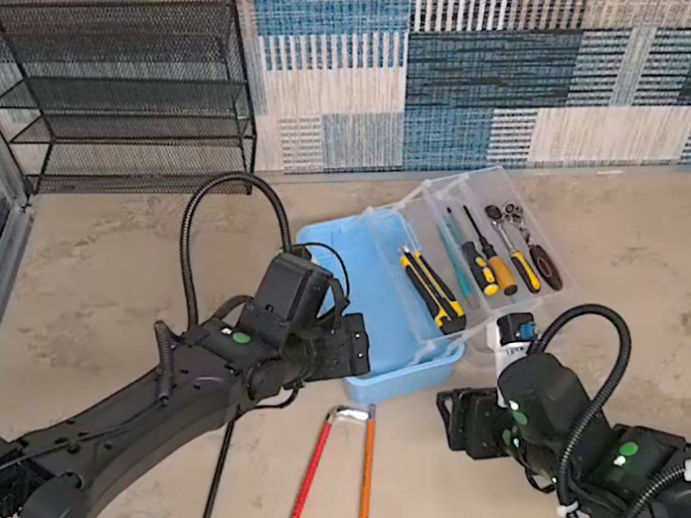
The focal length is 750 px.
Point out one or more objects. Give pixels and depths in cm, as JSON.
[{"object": "black mesh shelf rack", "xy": [97, 83], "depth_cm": 112.5}]
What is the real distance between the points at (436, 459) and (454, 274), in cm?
24.0
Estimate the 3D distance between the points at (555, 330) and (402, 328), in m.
0.256
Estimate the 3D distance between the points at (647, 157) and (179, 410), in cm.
97.9
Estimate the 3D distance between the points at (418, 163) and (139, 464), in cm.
82.9
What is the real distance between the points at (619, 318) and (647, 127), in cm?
62.7
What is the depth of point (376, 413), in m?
0.962
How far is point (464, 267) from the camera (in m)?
0.956
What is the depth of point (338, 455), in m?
0.936
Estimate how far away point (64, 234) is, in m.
1.166
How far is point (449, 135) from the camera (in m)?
1.235
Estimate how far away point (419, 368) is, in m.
0.937
